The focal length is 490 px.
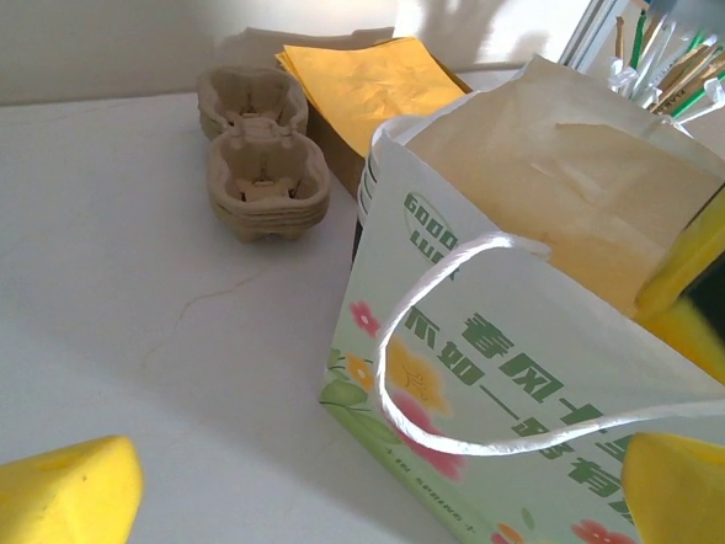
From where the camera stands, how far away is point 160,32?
55.0 centimetres

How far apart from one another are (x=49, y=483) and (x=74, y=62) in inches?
23.51

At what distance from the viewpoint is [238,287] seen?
17.01 inches

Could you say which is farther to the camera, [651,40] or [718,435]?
[651,40]

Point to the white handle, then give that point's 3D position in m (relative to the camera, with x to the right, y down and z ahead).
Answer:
[470, 250], at (0.028, -0.005, 0.123)

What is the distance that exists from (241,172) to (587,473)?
385 mm

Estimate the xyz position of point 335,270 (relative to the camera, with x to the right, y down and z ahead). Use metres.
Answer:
(-0.026, -0.002, 0.465)

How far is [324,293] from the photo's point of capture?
1.465 ft

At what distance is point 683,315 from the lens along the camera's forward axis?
13.6 centimetres

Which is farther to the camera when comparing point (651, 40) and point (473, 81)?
point (473, 81)

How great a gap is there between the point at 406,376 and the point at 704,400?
5.60 inches

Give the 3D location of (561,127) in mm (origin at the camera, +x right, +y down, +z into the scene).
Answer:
(103, -75, 248)

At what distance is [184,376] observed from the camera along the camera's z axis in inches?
14.73

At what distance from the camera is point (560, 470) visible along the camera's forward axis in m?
0.206

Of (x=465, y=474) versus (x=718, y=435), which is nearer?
(x=718, y=435)

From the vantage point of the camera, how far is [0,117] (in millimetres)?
502

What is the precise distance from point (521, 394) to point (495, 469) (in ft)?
0.233

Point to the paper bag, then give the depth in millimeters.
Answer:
[507, 355], 187 millimeters

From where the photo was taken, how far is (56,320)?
15.01 inches
